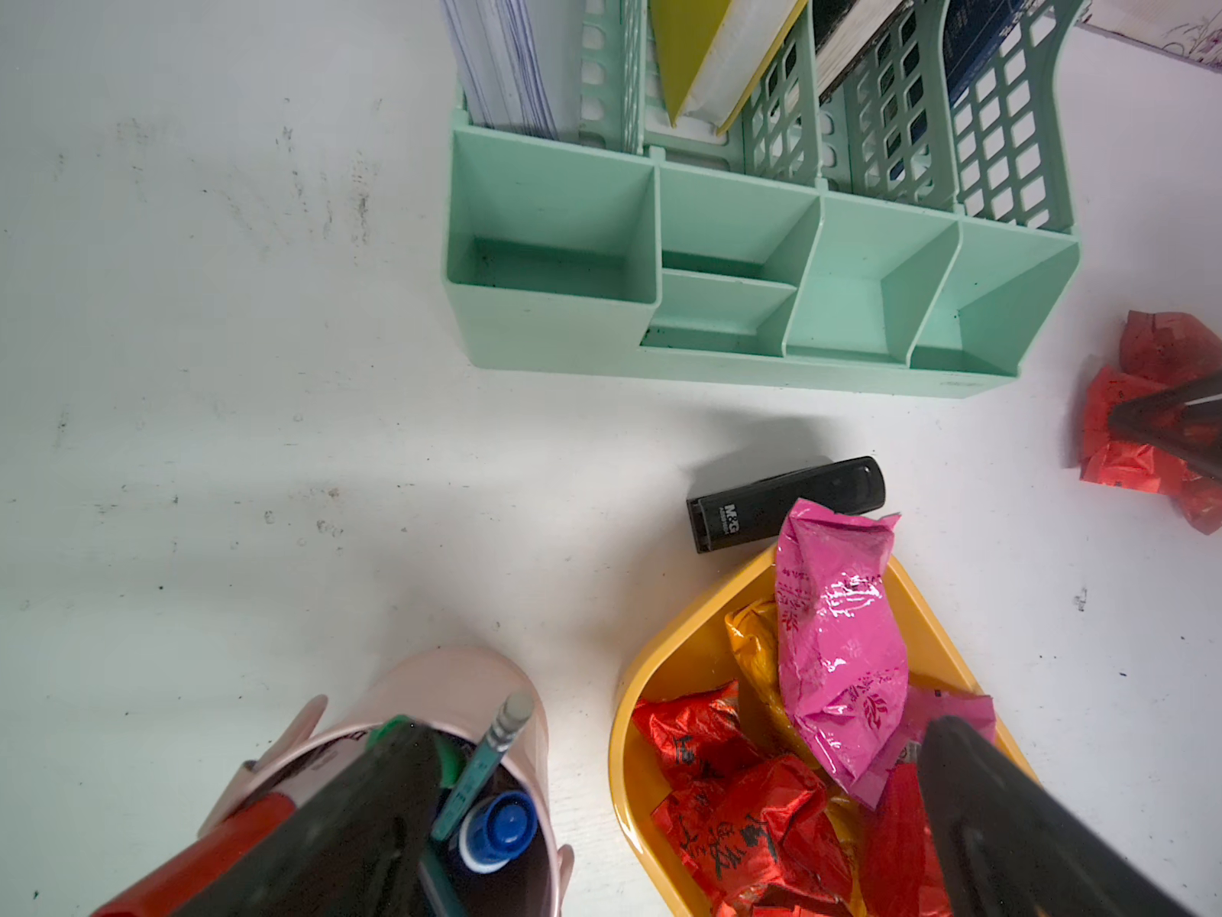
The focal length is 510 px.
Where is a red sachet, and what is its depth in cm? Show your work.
Location: (693, 730)
Edge pixels: (688, 696), (706, 779)
Apparent size = √((706 - 688)² + (779 - 696)²) = 85 px
Physical size ≈ 4.0 cm
Depth = focal length · physical size / apparent size = 510 · 4.0 / 85 = 24.0 cm
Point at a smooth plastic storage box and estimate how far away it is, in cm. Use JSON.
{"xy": [846, 246], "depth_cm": 28.4}
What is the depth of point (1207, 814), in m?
0.363
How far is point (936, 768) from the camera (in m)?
0.091
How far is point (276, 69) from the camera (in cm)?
27.3
